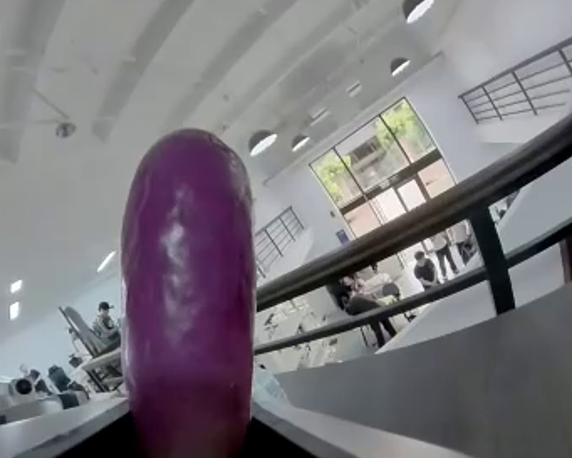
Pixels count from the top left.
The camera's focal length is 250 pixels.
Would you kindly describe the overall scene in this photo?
The photo shows a tilted view of a bright, spacious indoor area with white walls, a high ceiling and hanging lamps. Several people are gathered in the background near a tall window with greenery outside. Something held close to the camera blocks part of the view.
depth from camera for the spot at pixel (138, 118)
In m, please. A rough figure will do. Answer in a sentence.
From the lens, the spot at pixel (138, 118) is about 3.2 m away.
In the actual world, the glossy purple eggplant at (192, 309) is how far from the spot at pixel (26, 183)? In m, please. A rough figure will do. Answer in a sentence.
The segment joining the glossy purple eggplant at (192, 309) and the spot at pixel (26, 183) has a length of 3.9 m.
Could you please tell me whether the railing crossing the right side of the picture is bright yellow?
The railing is actually black or very dark, not bright yellow.
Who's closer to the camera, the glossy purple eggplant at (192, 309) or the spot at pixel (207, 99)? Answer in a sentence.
Checking the glossy purple eggplant at (192, 309) against the spot at pixel (207, 99), the one with less depth is the glossy purple eggplant at (192, 309).
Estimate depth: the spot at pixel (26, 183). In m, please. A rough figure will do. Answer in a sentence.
The camera sees the spot at pixel (26, 183) at a depth of 2.2 m.
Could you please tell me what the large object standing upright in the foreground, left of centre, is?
It appears to be a glossy purple eggplant.
